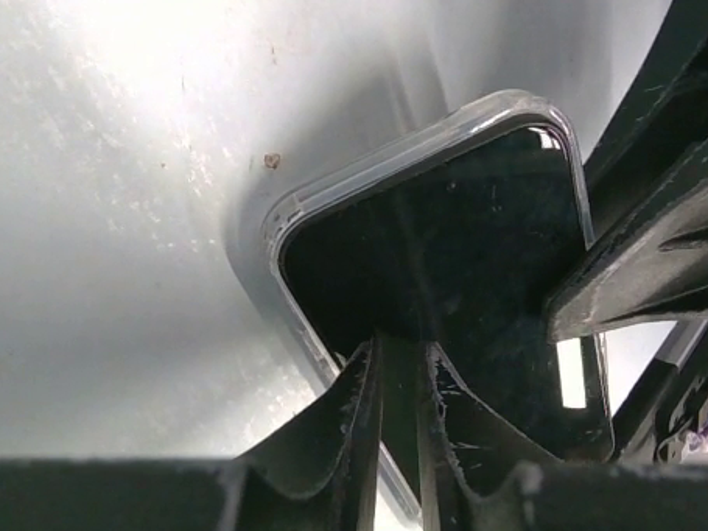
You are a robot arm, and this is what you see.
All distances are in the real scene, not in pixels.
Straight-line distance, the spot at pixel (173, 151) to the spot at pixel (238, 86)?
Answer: 0.019 meters
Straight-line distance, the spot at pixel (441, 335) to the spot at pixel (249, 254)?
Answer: 0.050 meters
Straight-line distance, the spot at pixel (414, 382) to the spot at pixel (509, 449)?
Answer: 0.074 meters
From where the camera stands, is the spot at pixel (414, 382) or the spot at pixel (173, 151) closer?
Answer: the spot at pixel (173, 151)
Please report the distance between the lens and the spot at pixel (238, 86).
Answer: 0.124 meters
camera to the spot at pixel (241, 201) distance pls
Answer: 0.132 meters
